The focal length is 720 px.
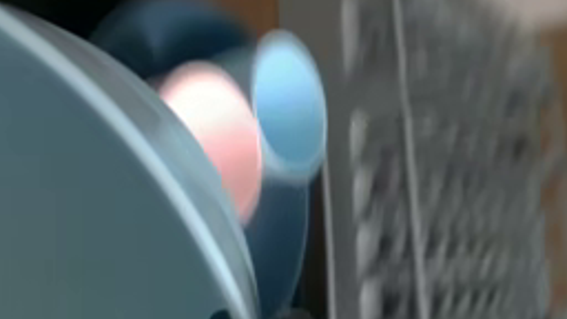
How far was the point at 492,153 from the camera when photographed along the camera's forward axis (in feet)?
2.31

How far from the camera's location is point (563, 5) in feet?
3.33

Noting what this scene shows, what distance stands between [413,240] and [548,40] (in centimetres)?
70.3

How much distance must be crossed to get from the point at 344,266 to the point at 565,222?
48.4 centimetres

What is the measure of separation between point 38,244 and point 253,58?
27.1 cm

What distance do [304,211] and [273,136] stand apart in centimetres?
9.3

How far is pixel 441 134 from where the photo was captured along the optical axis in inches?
23.19

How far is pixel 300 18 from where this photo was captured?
56.3 cm

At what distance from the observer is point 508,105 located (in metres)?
0.77

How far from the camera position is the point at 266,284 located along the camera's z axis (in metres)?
0.45

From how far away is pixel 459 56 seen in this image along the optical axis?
647 millimetres

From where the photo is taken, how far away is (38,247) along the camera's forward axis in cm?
11.8

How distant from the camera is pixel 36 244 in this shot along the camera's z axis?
11.8 cm

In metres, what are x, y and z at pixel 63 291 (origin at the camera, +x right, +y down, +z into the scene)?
(-0.036, 0.021, 0.119)

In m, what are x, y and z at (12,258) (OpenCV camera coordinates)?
(-0.045, 0.016, 0.120)

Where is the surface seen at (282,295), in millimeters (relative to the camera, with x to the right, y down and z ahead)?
(-1, 81, 443)
